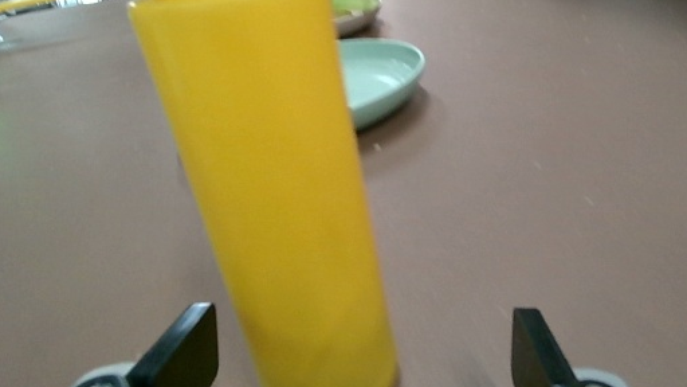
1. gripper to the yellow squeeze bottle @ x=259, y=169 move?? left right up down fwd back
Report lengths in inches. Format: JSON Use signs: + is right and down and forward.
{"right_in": -0.9, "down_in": -2.2, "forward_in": -1.6}
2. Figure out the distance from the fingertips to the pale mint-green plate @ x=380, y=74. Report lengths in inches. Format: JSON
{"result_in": 12.2}
